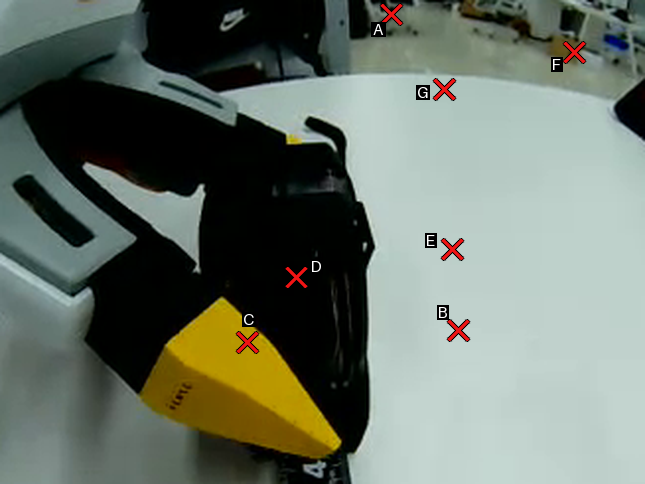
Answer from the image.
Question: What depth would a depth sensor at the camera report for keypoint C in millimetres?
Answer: 97

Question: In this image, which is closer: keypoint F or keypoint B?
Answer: keypoint B

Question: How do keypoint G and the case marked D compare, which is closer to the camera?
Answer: case marked D

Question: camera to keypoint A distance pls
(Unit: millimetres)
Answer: 3540

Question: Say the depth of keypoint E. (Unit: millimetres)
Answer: 206

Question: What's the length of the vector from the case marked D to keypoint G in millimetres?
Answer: 345

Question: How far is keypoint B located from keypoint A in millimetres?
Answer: 4092

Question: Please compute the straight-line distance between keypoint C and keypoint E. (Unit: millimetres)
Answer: 139

